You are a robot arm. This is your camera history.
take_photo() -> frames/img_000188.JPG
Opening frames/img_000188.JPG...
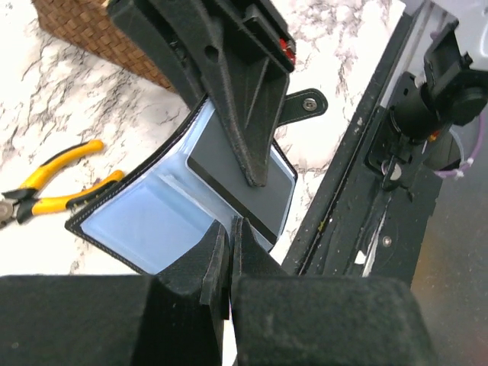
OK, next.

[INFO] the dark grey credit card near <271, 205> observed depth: 202 millimetres
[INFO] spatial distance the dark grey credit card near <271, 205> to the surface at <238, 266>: 119 millimetres
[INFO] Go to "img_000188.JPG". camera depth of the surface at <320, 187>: 369 millimetres
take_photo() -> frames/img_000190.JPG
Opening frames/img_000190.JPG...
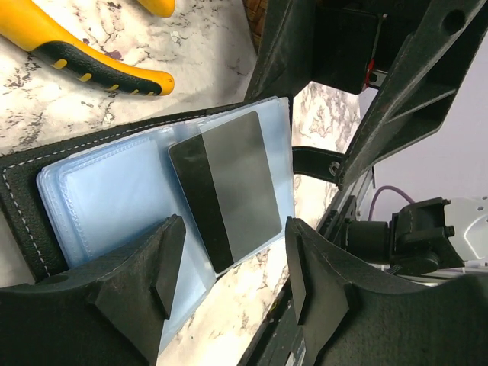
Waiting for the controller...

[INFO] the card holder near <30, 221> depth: 94 millimetres
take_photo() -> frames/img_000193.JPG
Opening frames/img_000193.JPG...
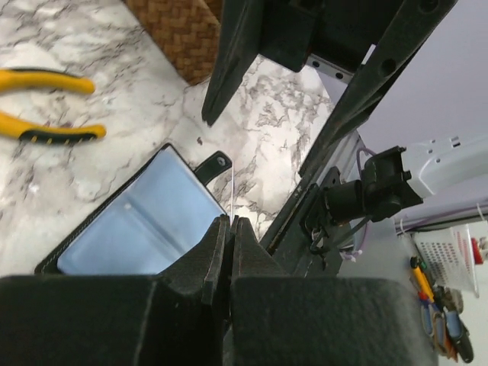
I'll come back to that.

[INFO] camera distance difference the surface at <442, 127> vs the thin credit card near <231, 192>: 293 millimetres
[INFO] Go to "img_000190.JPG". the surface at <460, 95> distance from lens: 561 millimetres
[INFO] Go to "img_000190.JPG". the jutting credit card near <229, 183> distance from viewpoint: 162 millimetres
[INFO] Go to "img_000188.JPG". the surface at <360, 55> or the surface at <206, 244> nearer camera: the surface at <206, 244>
